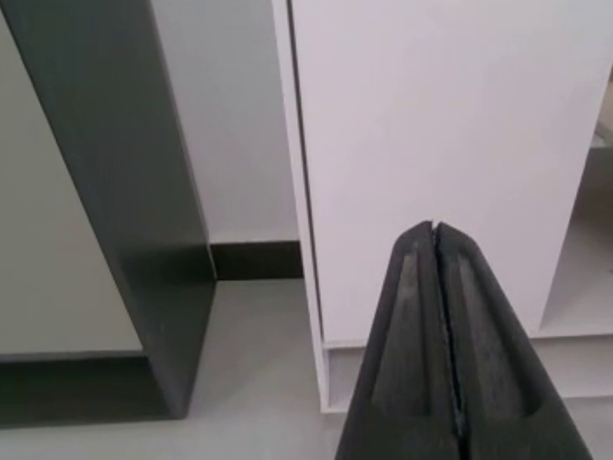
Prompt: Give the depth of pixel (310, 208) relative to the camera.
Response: ~526 mm

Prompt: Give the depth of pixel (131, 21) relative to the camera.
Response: ~634 mm

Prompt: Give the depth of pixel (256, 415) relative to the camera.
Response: ~753 mm

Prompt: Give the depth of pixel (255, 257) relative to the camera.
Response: ~923 mm

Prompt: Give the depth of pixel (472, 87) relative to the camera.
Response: ~450 mm

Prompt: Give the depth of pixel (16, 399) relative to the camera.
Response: ~768 mm

